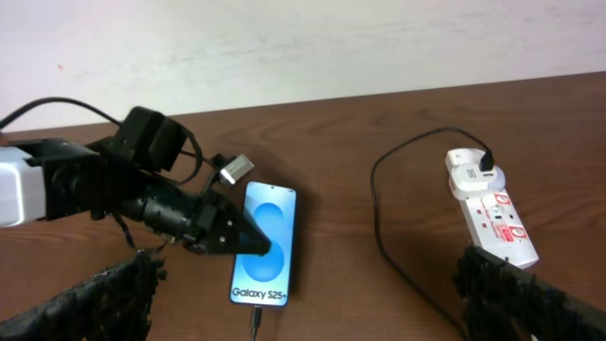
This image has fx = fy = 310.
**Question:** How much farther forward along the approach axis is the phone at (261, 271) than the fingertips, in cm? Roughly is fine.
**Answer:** 22

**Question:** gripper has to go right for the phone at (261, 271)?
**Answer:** no

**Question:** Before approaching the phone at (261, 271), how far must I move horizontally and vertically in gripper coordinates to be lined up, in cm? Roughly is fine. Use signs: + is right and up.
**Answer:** (-5, -20)

